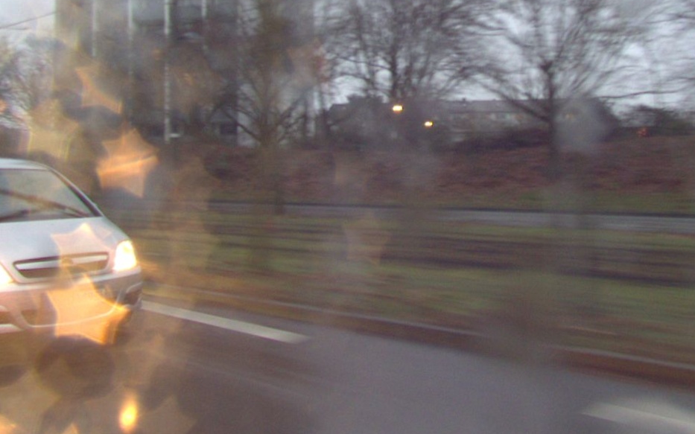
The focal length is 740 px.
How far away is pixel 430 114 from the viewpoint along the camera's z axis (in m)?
37.8

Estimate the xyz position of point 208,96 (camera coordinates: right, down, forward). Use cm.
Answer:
(-895, -766, 4848)

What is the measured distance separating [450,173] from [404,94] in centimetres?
704

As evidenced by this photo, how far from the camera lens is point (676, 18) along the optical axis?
2803cm

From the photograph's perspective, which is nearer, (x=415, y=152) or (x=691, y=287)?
(x=691, y=287)

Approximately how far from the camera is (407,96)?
38.1 meters

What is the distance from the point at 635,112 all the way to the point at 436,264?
2537 centimetres

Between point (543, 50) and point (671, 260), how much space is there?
2058cm

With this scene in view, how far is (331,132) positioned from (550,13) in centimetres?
1482

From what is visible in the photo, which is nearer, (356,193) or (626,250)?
(626,250)

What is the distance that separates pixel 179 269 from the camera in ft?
33.5

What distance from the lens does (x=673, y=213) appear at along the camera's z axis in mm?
23021

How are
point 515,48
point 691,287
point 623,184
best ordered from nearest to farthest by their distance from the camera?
point 691,287 < point 623,184 < point 515,48

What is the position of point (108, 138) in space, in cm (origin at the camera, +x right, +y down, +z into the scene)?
(-1742, -568, 5550)

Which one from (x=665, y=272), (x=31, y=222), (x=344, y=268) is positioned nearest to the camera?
(x=31, y=222)

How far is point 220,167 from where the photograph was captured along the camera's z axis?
42.3 meters

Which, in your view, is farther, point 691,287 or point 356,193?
point 356,193

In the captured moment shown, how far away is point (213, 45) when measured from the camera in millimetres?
47915

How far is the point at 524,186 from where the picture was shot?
2958cm

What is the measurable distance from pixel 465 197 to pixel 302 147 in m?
14.0

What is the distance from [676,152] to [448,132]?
38.0 feet

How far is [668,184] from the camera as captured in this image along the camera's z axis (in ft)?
85.5

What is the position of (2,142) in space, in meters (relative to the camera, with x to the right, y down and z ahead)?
(-29.24, -6.24, 64.99)
